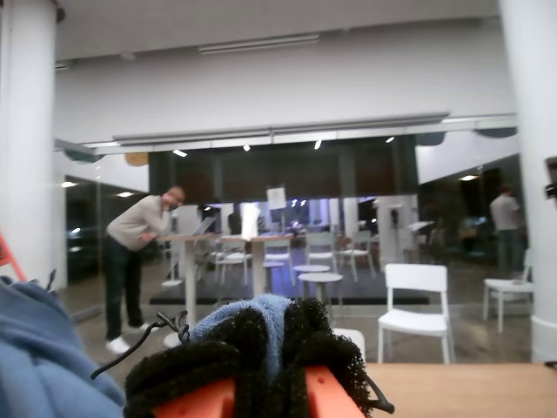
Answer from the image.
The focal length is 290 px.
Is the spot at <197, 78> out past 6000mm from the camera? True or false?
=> False
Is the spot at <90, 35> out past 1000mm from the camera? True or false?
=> True
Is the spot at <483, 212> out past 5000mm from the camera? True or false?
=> False
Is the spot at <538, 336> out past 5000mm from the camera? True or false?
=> False
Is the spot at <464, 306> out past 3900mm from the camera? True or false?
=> False
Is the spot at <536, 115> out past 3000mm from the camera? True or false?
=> False
